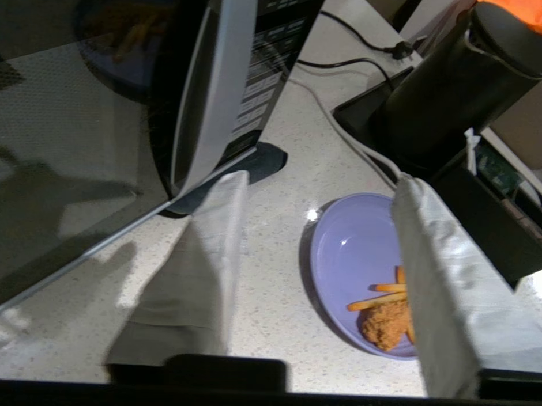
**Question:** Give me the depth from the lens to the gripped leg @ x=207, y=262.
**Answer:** not in the image

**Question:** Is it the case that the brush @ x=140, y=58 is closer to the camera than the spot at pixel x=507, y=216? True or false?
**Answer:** not in this picture

